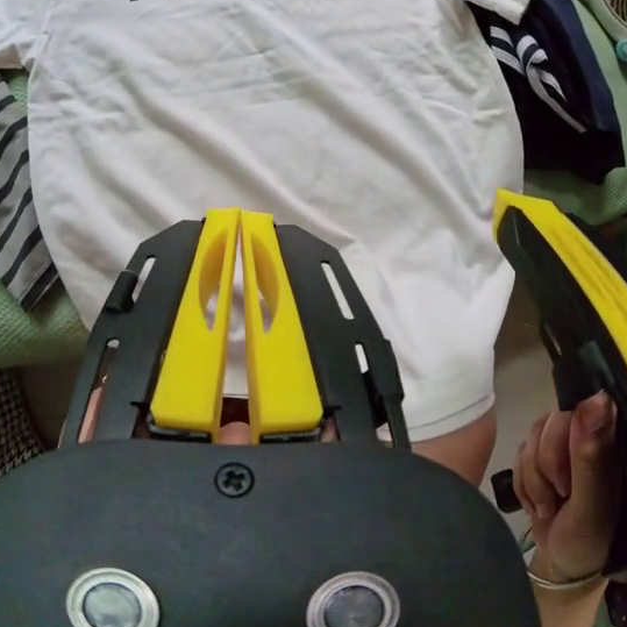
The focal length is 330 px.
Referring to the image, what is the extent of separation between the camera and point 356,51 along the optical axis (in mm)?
284

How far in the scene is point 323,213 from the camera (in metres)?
0.312

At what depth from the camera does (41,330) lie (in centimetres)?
29.4

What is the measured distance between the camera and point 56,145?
0.239m

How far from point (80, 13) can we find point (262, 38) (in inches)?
9.33

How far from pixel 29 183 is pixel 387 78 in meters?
0.408

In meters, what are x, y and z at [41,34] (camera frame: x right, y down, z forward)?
(-0.316, -0.320, 0.194)

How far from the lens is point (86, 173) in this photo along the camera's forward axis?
0.258m

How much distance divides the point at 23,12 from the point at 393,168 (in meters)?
0.516

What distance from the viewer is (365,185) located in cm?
31.6

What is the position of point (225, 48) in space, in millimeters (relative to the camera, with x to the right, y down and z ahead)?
(-84, -278, 260)

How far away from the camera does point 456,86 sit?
308 mm

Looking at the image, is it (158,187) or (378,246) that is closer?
(158,187)

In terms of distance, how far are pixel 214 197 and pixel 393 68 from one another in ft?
0.821

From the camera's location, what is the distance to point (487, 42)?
0.910 ft

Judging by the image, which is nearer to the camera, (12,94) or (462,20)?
(12,94)

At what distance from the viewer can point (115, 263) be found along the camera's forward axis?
28.2cm

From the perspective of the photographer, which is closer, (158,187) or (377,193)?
(158,187)

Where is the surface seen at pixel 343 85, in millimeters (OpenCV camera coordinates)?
(43, -235, 291)

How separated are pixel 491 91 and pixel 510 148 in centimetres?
6.9

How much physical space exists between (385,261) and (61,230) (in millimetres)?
338
